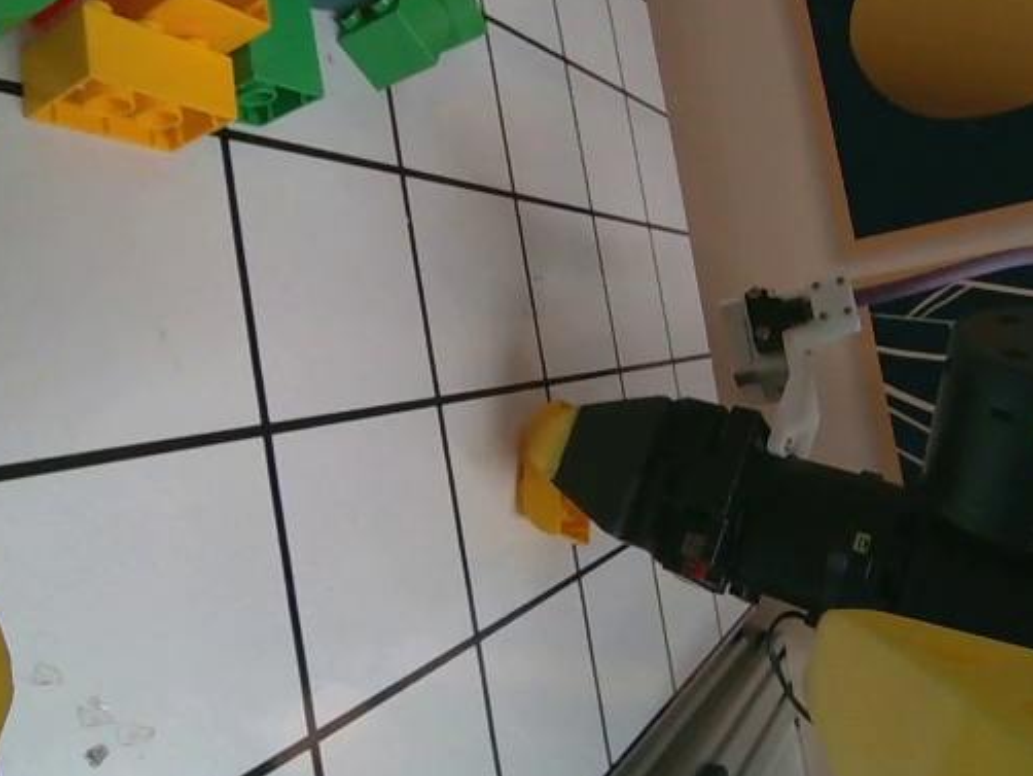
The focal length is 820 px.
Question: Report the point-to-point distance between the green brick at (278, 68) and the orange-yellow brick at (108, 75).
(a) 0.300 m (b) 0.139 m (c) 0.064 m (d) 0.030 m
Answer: (c) 0.064 m

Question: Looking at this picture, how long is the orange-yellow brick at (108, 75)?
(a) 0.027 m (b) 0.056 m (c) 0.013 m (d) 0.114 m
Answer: (b) 0.056 m

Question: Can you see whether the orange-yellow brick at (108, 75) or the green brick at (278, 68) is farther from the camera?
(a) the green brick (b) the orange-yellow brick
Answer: (a) the green brick

